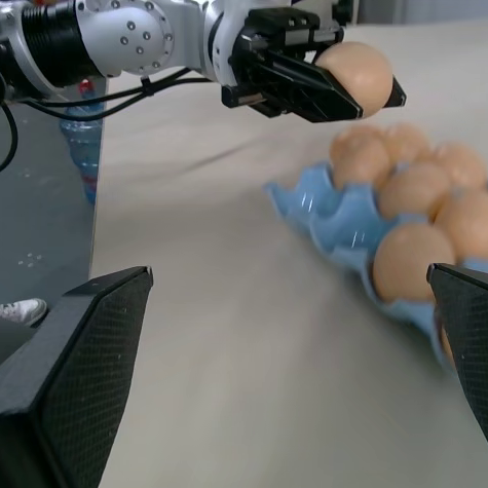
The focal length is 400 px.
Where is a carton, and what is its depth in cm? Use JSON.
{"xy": [317, 200], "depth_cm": 28.4}
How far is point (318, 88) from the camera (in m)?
0.22
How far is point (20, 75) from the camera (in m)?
0.28
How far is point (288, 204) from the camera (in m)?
0.27
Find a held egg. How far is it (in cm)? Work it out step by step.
Pixel: (357, 72)
Opposite edges: (337, 45), (387, 100)
Size in the image = sqrt((387 - 337)**2 + (100 - 45)**2) = 74 px
Physical size ~ 4.4 cm
Distance from the camera = focal length * physical size / size in the image = 400 * 4.4 / 74 = 23.8 cm
